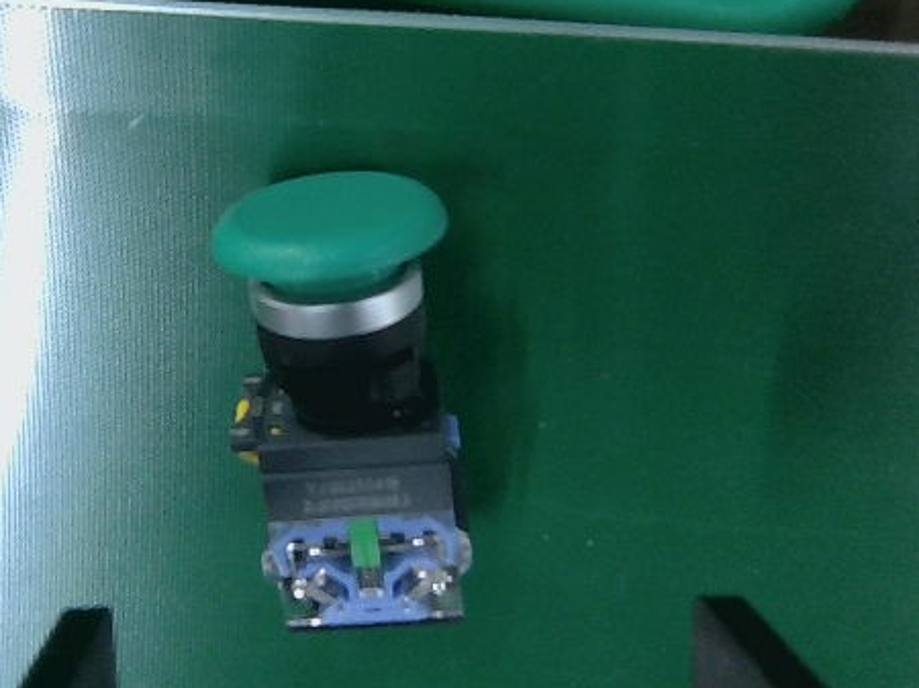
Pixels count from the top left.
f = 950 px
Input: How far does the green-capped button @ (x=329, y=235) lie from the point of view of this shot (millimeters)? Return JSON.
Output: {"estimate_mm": 148}
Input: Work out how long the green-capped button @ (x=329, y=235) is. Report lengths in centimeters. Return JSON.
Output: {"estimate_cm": 3.7}
